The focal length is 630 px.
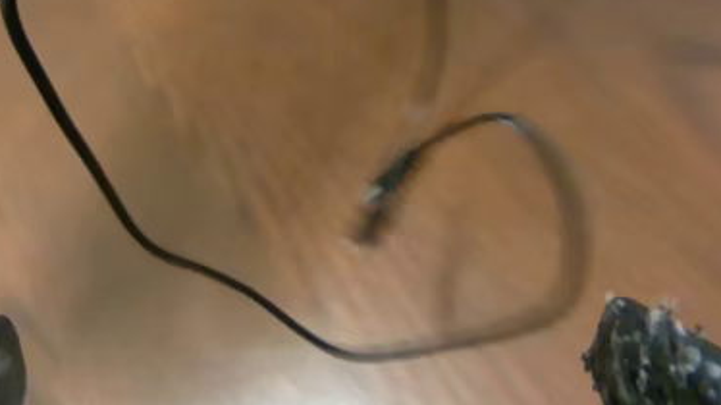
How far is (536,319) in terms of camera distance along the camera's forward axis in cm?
34.2

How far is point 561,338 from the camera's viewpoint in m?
0.34

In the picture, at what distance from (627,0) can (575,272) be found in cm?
16.0

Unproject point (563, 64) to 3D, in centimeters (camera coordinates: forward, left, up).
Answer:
(37.2, -11.7, 8.1)

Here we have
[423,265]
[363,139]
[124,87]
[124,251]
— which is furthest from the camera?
[124,87]

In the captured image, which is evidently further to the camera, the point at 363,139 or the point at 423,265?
the point at 363,139

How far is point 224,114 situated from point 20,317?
23.5 cm

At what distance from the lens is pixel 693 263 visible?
32.3cm

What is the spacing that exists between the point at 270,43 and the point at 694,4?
272mm

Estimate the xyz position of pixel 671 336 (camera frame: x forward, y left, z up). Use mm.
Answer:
(90, -41, -18)

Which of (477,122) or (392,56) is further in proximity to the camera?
(392,56)

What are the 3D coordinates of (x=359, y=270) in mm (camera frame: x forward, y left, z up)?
(386, 2, -40)

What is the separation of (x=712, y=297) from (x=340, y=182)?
0.681ft

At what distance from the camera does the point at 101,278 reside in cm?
46.3

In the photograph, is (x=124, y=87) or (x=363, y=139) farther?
(x=124, y=87)

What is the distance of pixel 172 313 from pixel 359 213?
0.15 m

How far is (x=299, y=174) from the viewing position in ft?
1.38

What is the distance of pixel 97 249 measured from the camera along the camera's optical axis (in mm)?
472

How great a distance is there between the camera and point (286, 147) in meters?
0.43

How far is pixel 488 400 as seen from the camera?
341 mm

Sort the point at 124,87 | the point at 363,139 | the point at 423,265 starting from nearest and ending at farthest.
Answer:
the point at 423,265, the point at 363,139, the point at 124,87

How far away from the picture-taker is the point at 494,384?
342 millimetres

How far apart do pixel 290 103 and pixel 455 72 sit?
118 mm
